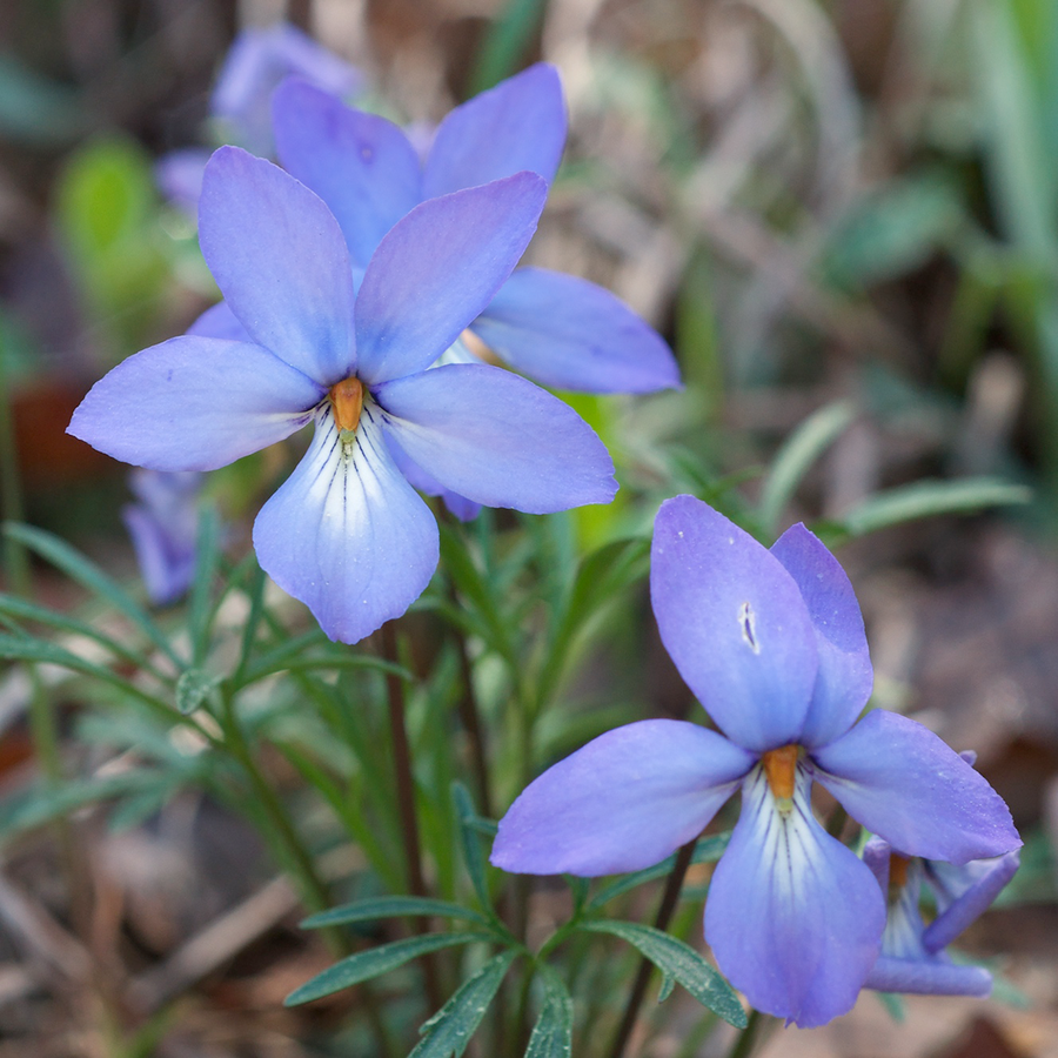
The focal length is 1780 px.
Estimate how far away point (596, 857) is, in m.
0.09
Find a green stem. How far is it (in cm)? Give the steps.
Position in the image: (407, 801)
Edge pixels: (386, 624), (435, 1009)
Size in the image = sqrt((435 - 386)**2 + (1009 - 624)**2) = 388 px
True size ~ 2.6 cm
Distance = focal length * true size / size in the image = 1780 * 2.6 / 388 = 11.9 cm
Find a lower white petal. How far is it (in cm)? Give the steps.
Position in the image: (348, 530)
Edge pixels: (327, 403), (360, 638)
Size in the image = sqrt((360 - 327)**2 + (638 - 403)**2) = 237 px
True size ~ 1.3 cm
Distance = focal length * true size / size in the image = 1780 * 1.3 / 237 = 9.8 cm
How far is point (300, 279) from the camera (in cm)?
10.0
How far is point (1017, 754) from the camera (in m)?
0.19
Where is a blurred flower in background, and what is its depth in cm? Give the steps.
Position in the image: (254, 100)
Edge pixels: (162, 189), (315, 41)
Size in the image = sqrt((315 - 162)**2 + (189 - 41)**2) = 213 px
True size ~ 2.0 cm
Distance = focal length * true size / size in the image = 1780 * 2.0 / 213 = 16.7 cm
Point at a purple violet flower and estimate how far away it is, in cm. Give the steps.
Position in the image: (350, 387)
Edge pixels: (205, 255), (609, 500)
Size in the image = sqrt((609 - 205)**2 + (500 - 255)**2) = 472 px
True size ~ 2.6 cm
Distance = focal length * true size / size in the image = 1780 * 2.6 / 472 = 9.8 cm
